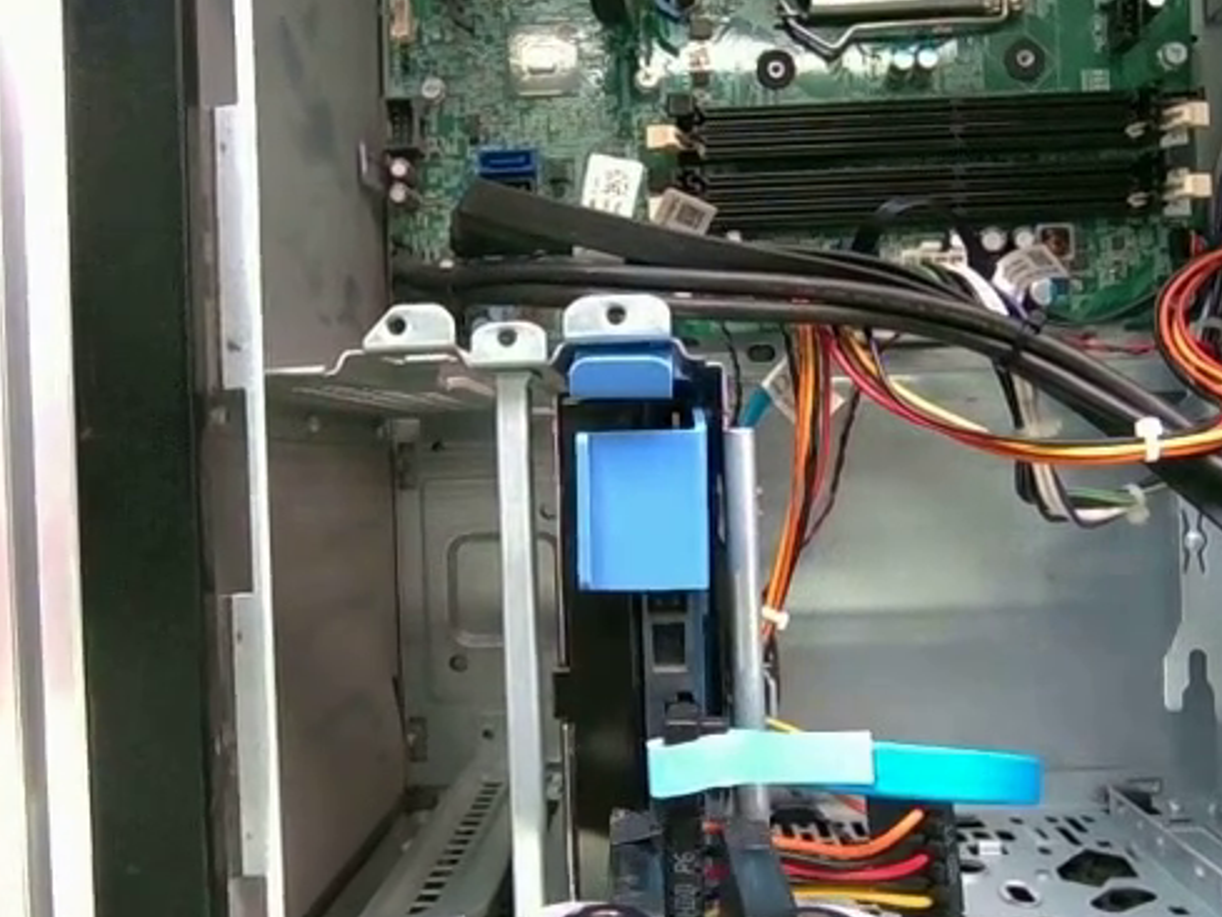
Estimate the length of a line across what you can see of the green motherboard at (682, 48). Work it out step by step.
True size ≈ 24.4 cm
Endpoints: (388, 56), (1190, 35)
Size in the image = √((1190 − 388)² + (56 − 35)²) = 802 px
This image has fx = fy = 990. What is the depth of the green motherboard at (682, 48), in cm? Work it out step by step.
Depth = focal length × true size ÷ size in the image = 990 × 24.4 ÷ 802 = 30.1 cm
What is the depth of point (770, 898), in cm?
12.2
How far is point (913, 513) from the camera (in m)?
0.32
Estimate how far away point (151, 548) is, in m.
0.15
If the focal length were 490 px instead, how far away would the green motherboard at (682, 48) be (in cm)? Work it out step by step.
Depth = focal length × true size ÷ size in the image = 490 × 24.4 ÷ 802 = 14.9 cm
